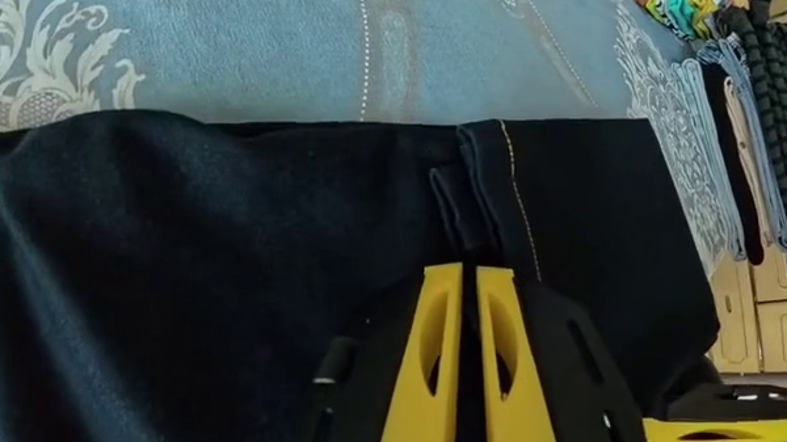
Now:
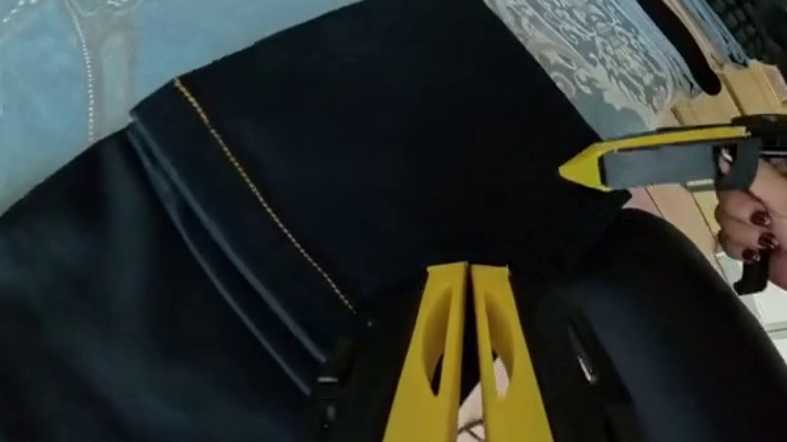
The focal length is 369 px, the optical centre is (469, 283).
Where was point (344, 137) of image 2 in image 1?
[587, 241]
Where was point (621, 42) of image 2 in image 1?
[706, 202]
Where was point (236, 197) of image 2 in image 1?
[526, 262]
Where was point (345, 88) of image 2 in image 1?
[591, 199]
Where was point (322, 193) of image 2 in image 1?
[571, 282]
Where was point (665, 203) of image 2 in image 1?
hidden
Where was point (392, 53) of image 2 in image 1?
[616, 180]
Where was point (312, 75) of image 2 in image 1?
[575, 177]
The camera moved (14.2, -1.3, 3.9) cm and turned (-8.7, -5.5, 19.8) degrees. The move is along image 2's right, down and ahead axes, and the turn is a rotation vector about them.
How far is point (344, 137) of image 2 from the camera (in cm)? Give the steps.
Match in image 1: (587, 241)
Lens distortion: too large to triangulate
Depth by eye ~ 17.6 cm
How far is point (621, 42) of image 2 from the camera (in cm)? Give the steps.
Match in image 1: (706, 202)
Lens distortion: too large to triangulate
Depth by eye ~ 39.3 cm
